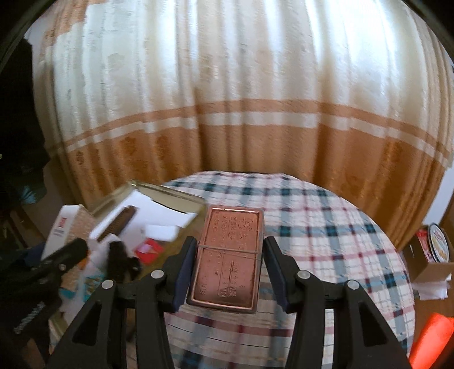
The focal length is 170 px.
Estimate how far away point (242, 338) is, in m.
0.14
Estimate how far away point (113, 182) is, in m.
0.66
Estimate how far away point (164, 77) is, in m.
0.43
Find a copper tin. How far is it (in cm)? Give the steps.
Pixel: (226, 278)
Opposite edges: (196, 255), (261, 262)
Span in the image = √((261 − 196)² + (262 − 255)²) = 65 px
Physical span ≈ 4.0 cm
Distance from the camera = focal length × physical span / span in the image = 170 × 4.0 / 65 = 10.5 cm
